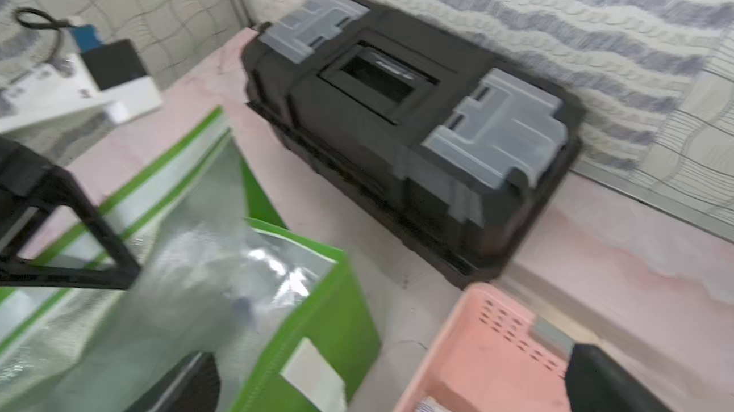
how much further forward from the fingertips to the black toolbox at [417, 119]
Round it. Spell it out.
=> thirty centimetres
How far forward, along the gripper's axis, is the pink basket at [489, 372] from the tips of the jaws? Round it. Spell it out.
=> twenty-one centimetres
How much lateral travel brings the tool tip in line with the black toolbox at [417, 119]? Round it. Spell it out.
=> right: three centimetres
